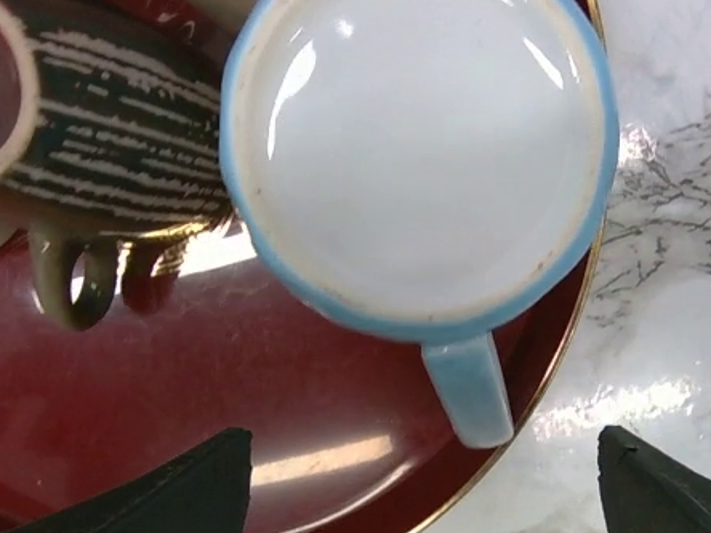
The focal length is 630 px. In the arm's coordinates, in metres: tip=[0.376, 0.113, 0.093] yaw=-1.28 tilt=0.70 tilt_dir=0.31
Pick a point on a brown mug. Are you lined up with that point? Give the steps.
Brown mug: at (76, 125)
Spot straight below the gripper: (434, 382)
Offset right in the picture ≈ -0.069 m
Offset up in the picture ≈ 0.072 m
Picture right, in the arm's axes = (cos(yaw), sin(yaw)) = (cos(-1.28), sin(-1.28)) = (0.287, -0.958)
Picture up, in the arm's axes = (-sin(yaw), cos(yaw)) = (0.958, 0.287)
Move = offset right · picture right + offset up · picture up = -0.069 · (0.287, -0.958) + 0.072 · (0.958, 0.287) = (0.049, 0.087) m
Goal = tip + move = (0.376, 0.113) + (0.049, 0.087) = (0.425, 0.200) m
Distance to move = √(0.049² + 0.087²) = 0.100 m
Lined up (within 0.02 m)? 0.100 ≥ 0.02, so no
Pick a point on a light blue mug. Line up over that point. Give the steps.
Light blue mug: at (420, 122)
Spot straight below the gripper: (434, 382)
Offset right in the picture ≈ 0.003 m
Offset up in the picture ≈ 0.069 m
Picture right, in the arm's axes = (cos(yaw), sin(yaw)) = (cos(-1.28), sin(-1.28)) = (0.287, -0.958)
Picture up, in the arm's axes = (-sin(yaw), cos(yaw)) = (0.958, 0.287)
Move = offset right · picture right + offset up · picture up = 0.003 · (0.287, -0.958) + 0.069 · (0.958, 0.287) = (0.067, 0.017) m
Goal = tip + move = (0.376, 0.113) + (0.067, 0.017) = (0.443, 0.130) m
Distance to move = √(0.067² + 0.017²) = 0.069 m
Already lined up (within 0.02 m)? 0.069 ≥ 0.02, so no
